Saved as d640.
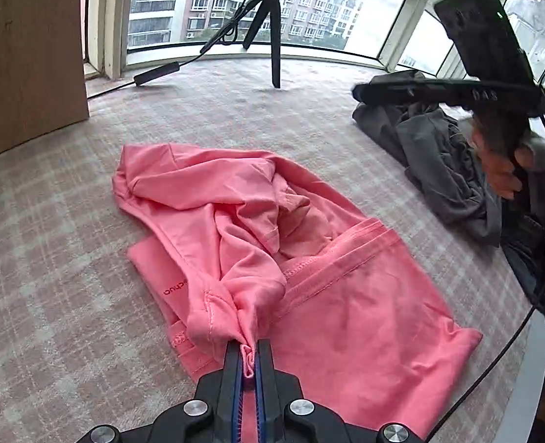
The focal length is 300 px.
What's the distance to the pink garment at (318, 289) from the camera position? 21.9 centimeters
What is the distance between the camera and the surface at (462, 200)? 36.3 centimeters
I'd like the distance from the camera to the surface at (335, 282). 22.9 centimeters
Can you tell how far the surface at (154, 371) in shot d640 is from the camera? 15.8 centimeters
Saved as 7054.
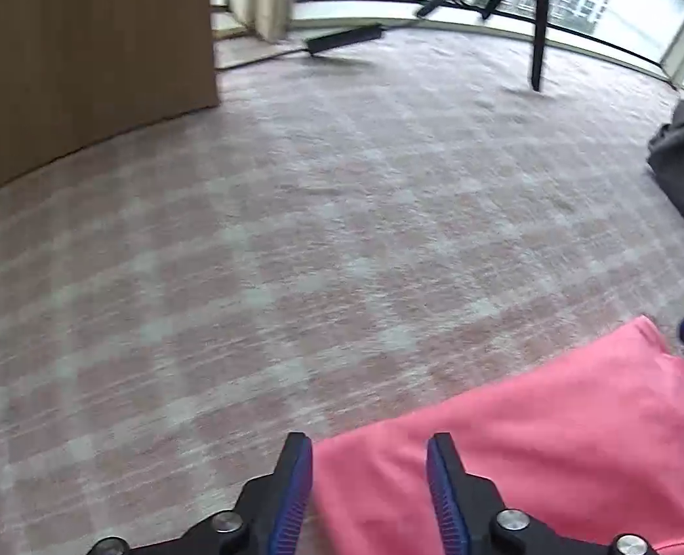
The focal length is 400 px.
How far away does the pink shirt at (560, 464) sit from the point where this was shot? 13.7 centimeters
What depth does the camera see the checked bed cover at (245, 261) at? 20.0 centimeters
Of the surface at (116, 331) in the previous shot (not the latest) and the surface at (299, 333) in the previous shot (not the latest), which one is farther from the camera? the surface at (299, 333) in the previous shot (not the latest)
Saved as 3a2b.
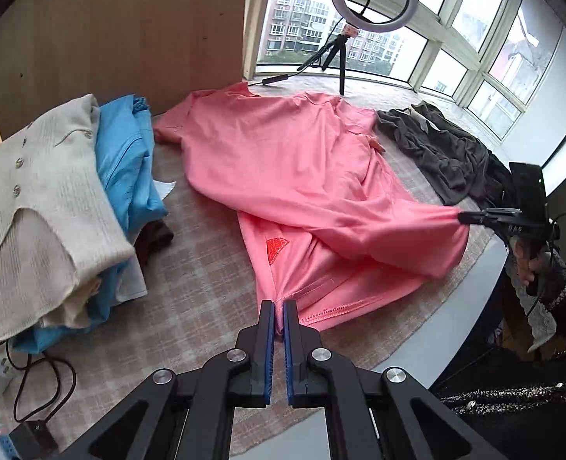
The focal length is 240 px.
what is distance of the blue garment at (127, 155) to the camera 19.0 centimeters
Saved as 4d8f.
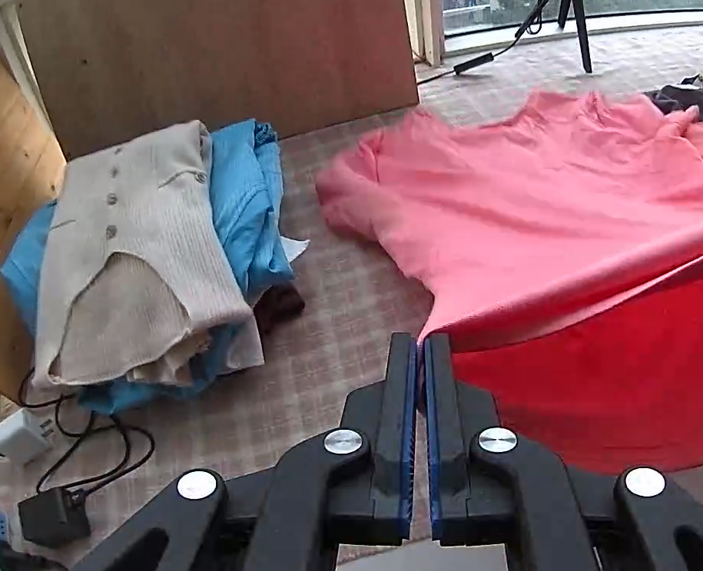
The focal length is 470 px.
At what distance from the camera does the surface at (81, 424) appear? 42.7 centimeters
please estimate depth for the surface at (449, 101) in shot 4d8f 65.9 centimeters
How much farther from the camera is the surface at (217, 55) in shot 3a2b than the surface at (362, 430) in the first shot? 31.7 centimeters
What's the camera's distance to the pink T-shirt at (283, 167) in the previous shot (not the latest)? 36.0 centimeters
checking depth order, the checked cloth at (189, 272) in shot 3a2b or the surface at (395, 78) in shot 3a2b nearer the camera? the checked cloth at (189, 272) in shot 3a2b
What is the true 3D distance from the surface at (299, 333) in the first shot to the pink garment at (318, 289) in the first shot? 3.8 centimeters
